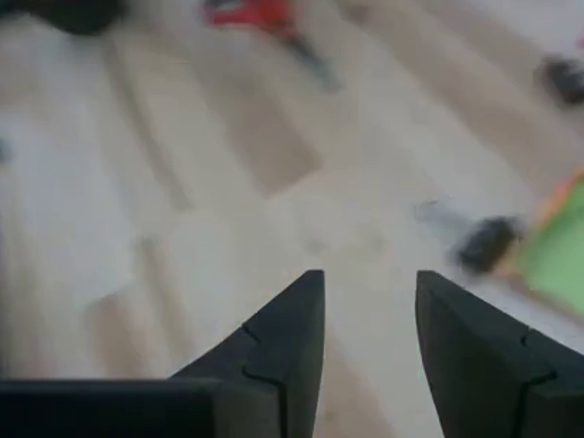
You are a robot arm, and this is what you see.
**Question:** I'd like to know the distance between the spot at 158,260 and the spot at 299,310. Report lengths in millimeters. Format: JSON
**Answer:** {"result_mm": 240}

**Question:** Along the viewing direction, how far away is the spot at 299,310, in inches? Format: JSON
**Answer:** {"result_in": 3.2}

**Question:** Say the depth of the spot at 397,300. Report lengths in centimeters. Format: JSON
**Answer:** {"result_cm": 24.5}

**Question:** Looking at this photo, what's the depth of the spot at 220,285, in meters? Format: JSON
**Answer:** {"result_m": 0.282}

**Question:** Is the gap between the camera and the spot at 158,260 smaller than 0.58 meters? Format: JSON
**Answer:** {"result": true}

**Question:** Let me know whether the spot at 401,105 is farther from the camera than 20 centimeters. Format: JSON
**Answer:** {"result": true}

